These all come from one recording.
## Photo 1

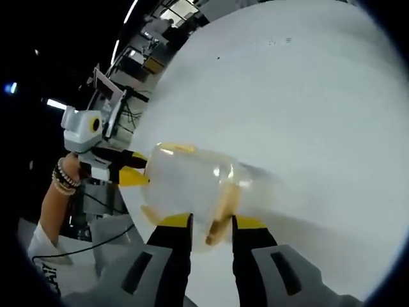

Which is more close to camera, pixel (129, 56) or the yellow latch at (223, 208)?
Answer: In this photo, of pixel (129, 56) and the yellow latch at (223, 208), the one closer to the camera is the yellow latch at (223, 208).
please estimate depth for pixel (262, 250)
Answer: Pixel (262, 250) sits 5.4 cm from the camera.
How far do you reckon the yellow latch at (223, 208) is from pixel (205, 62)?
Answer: The direct distance between the yellow latch at (223, 208) and pixel (205, 62) works out to 44.4 cm.
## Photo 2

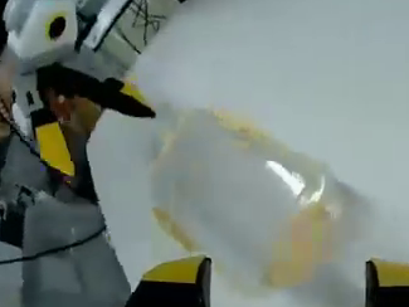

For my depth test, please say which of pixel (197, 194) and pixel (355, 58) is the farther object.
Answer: From the camera's viewpoint, the farther of pixel (197, 194) and pixel (355, 58) is pixel (197, 194).
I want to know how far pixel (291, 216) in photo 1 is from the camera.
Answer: The depth at pixel (291, 216) in photo 1 is 12.6 cm.
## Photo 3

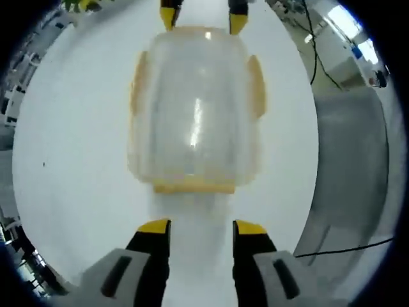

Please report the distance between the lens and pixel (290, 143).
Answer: Measured from the camera, pixel (290, 143) is 18.4 cm away.
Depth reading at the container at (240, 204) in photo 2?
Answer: Seen from the camera, the container at (240, 204) in photo 2 lies at a depth of 28.3 cm.
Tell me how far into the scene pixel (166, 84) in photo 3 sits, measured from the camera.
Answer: The distance between the camera and pixel (166, 84) in photo 3 comes out to 16.9 cm.
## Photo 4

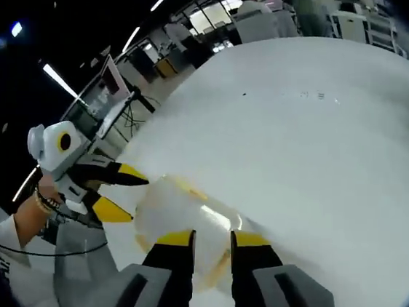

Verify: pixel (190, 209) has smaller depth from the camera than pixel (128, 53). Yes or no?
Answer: Yes.
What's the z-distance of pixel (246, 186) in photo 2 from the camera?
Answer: The depth at pixel (246, 186) in photo 2 is 28.7 cm.
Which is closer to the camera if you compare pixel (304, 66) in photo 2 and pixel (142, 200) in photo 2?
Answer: From the camera's viewpoint, the closer of pixel (304, 66) in photo 2 and pixel (142, 200) in photo 2 is pixel (304, 66) in photo 2.
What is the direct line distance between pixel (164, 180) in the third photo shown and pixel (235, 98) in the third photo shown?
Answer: Straight-line distance, pixel (164, 180) in the third photo shown to pixel (235, 98) in the third photo shown: 15.1 cm.
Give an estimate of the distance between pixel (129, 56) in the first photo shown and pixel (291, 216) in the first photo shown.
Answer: From pixel (129, 56) in the first photo shown to pixel (291, 216) in the first photo shown it is 576.3 cm.
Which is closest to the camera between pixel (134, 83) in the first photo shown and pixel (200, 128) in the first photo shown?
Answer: Of pixel (134, 83) in the first photo shown and pixel (200, 128) in the first photo shown, the camera is closer to pixel (200, 128) in the first photo shown.
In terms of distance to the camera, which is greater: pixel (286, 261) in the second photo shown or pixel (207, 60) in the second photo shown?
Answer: Given pixel (286, 261) in the second photo shown and pixel (207, 60) in the second photo shown, the farther one from the lens is pixel (207, 60) in the second photo shown.
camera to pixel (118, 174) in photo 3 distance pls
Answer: The depth at pixel (118, 174) in photo 3 is 16.2 cm.
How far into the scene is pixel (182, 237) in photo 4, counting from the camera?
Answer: Relative to the camera, pixel (182, 237) in photo 4 sits at a depth of 8.8 cm.
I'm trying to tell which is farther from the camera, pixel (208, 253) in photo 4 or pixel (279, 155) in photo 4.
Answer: When pixel (208, 253) in photo 4 and pixel (279, 155) in photo 4 are compared by camera distance, the farther is pixel (279, 155) in photo 4.
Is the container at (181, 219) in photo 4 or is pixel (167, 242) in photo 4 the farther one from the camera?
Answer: Of the container at (181, 219) in photo 4 and pixel (167, 242) in photo 4, the more distant from the viewpoint is the container at (181, 219) in photo 4.
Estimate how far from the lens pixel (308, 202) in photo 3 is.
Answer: In camera coordinates, pixel (308, 202) in photo 3 has a depth of 19.0 cm.
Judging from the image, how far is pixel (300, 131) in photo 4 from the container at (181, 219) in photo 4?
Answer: The vector from pixel (300, 131) in photo 4 to the container at (181, 219) in photo 4 has a length of 27.5 cm.
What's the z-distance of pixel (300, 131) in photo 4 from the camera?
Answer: The distance between the lens and pixel (300, 131) in photo 4 is 24.4 cm.
